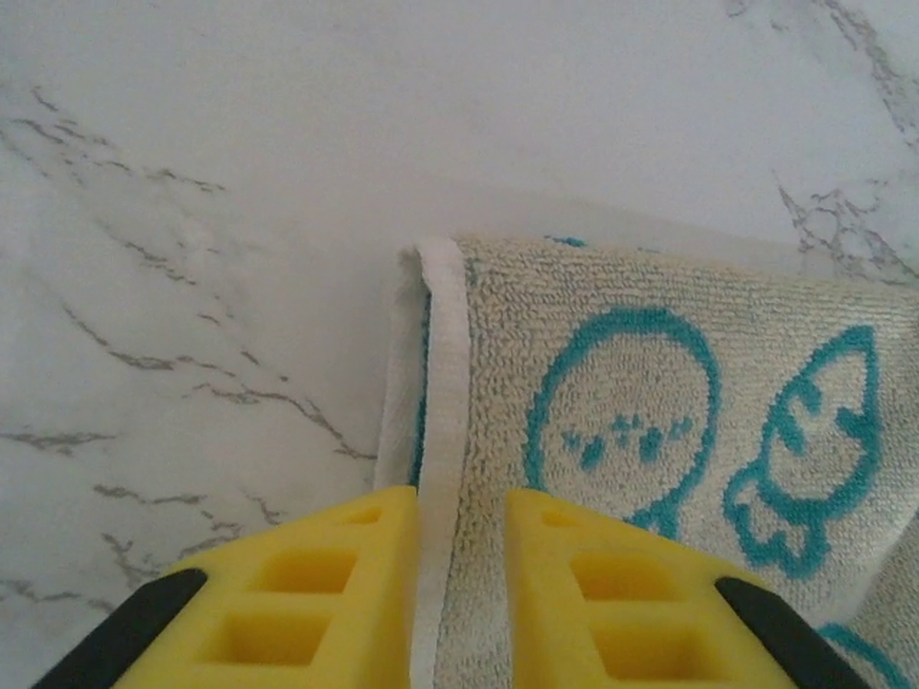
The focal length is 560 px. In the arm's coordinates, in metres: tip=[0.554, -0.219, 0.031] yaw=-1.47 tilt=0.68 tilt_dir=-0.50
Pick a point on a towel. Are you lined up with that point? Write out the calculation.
Towel: at (646, 402)
Going straight down, the gripper lands at: (454, 511)
Gap right in the picture ≈ 0.042 m
Gap up in the picture ≈ 0.018 m
Picture right, in the arm's axes = (cos(yaw), sin(yaw)) = (cos(-1.47), sin(-1.47)) = (0.101, -0.995)
Picture up, in the arm's axes = (-sin(yaw), cos(yaw)) = (0.995, 0.101)
Move = gap right * picture right + gap up * picture up = 0.042 * (0.101, -0.995) + 0.018 * (0.995, 0.101) = (0.022, -0.040) m
New position = tip + move = (0.554, -0.219) + (0.022, -0.040) = (0.576, -0.259) m
Distance to move = sqrt(0.022^2 + (-0.040)^2) = 0.046 m
Lined up (within 0.02 m)? 0.046 >= 0.02, so no
